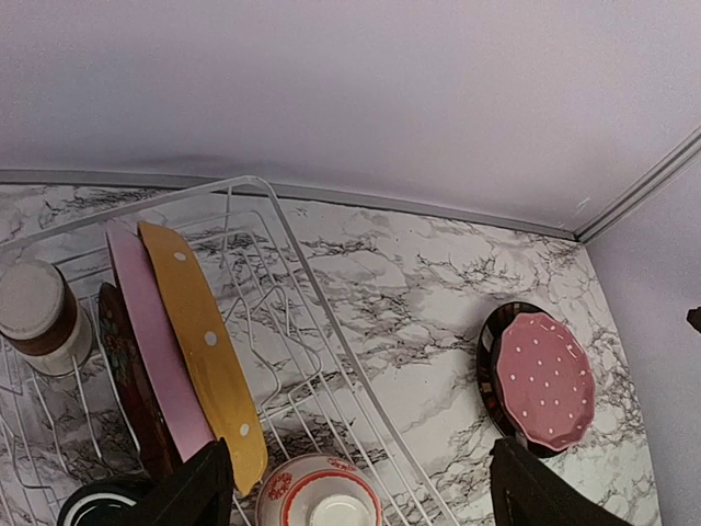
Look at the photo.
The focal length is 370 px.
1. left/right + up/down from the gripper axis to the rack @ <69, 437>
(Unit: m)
Aligning the claw with the rack @ <69, 437> in the tool frame takes 0.263 m to the left and 0.150 m down.
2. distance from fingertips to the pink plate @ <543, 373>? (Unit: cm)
Close to 44.5 cm.
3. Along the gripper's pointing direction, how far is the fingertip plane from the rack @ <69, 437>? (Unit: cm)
It's 9.4 cm.
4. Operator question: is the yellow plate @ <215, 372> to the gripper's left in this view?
yep
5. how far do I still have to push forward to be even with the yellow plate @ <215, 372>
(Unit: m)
It's 0.059 m.
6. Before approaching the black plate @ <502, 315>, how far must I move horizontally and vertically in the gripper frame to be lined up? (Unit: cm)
Move the gripper 19.2 cm to the right and 15.8 cm down.
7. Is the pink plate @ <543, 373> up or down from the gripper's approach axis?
In the gripper frame, the vertical direction toward the pink plate @ <543, 373> is down.
